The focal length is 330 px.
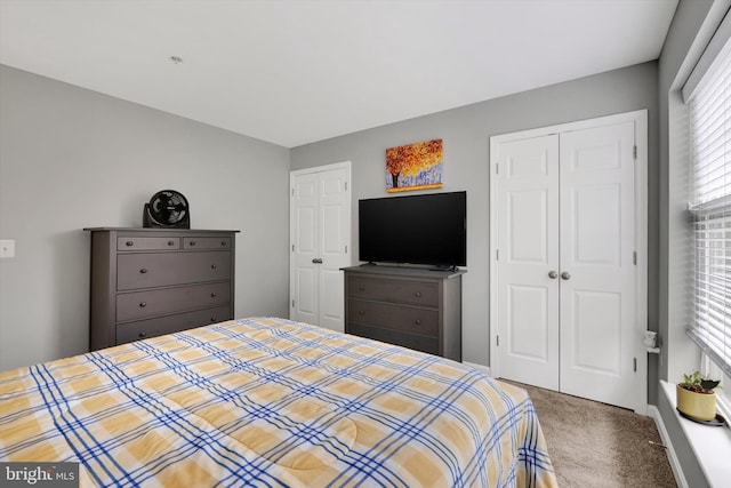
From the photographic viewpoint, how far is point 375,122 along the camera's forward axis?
3.55m

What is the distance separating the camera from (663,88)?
6.98 ft

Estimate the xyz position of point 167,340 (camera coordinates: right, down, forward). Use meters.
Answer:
(-1.05, 0.51, 1.77)

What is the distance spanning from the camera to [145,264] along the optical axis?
2654 millimetres

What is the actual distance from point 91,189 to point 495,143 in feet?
11.3

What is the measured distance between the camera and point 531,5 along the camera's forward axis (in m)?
1.78

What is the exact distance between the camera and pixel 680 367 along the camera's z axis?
1.89m

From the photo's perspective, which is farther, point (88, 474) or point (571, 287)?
point (571, 287)

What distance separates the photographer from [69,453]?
839 mm

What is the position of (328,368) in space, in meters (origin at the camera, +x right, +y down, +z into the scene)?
(-0.16, 0.52, 1.40)

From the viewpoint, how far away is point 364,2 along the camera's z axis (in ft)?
5.79

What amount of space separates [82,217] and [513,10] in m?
3.43

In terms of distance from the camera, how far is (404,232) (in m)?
3.34

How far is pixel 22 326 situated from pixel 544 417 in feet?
12.5

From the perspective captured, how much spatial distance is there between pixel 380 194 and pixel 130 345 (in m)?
2.60

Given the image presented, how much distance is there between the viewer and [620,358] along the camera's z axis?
2.41m

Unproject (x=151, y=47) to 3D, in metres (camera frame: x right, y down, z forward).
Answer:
(-1.38, -1.27, 2.15)

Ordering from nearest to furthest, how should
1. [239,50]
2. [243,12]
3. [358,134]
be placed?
[243,12]
[239,50]
[358,134]

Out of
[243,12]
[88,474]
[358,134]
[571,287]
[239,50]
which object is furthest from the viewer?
[358,134]

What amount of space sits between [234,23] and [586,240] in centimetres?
279

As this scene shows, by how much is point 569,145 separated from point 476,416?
7.70 feet

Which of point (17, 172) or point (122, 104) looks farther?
point (122, 104)
